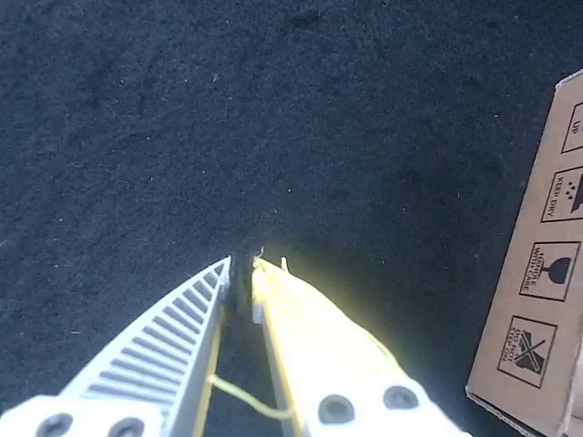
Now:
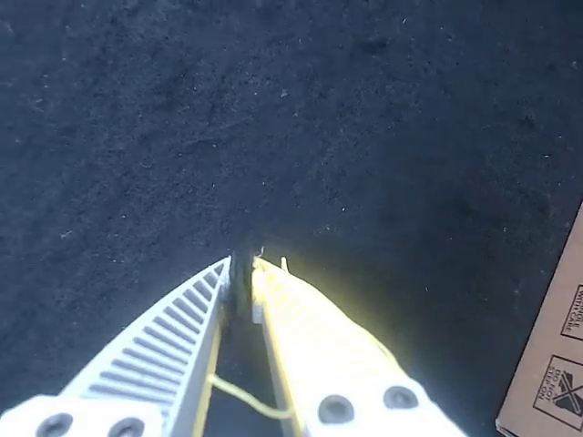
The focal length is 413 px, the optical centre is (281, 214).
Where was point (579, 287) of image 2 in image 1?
[535, 244]
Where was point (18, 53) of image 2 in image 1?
out of view
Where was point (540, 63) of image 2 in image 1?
[481, 20]
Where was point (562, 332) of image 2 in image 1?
[521, 292]
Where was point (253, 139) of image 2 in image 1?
[188, 128]
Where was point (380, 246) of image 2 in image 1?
[330, 224]
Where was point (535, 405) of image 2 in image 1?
[499, 367]
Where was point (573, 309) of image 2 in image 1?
[530, 268]
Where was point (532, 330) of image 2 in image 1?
[494, 294]
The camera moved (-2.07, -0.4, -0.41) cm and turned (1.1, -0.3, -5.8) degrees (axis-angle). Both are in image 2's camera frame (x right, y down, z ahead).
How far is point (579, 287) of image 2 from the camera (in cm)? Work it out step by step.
Match in image 1: (535, 244)
Lens distortion: small
Without the rotation = (535, 244) rotated by (-1.1, 0.3, 5.8) degrees = (534, 278)
Parallax in x = 534 − 579 = -45 px
Pixels from centre = 534 − 281 = 253 px
Depth = (focal length × move right − pixels from centre × move ahead) ÷ parallax = (413 × (-2.07) − 253 × (-0.41)) ÷ (-45) = (-854.91 − (-103.73)) ÷ (-45) = -751.18 ÷ (-45) = 16.7 cm
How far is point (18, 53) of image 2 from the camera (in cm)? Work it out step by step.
Match in image 1: out of view, so can't triangulate
Depth by eye ≈ 15.8 cm
